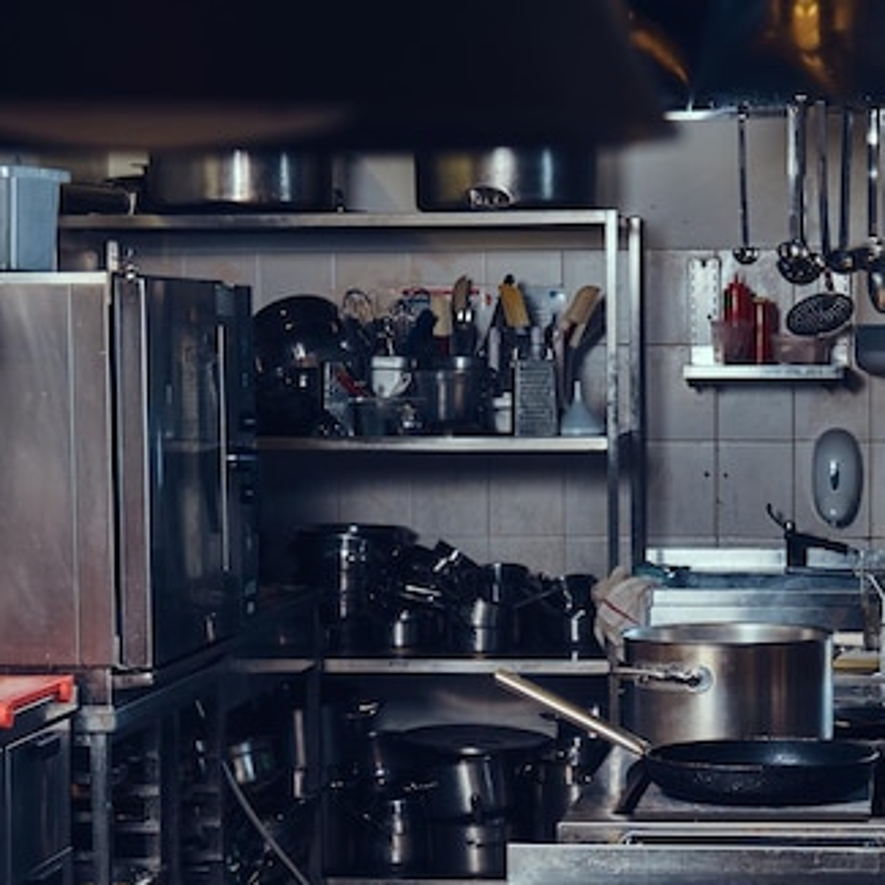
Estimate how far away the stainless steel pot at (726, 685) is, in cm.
308.4
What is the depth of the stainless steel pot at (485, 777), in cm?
569.9
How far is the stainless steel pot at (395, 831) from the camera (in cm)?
575.4
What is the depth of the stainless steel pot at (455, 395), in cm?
570.7
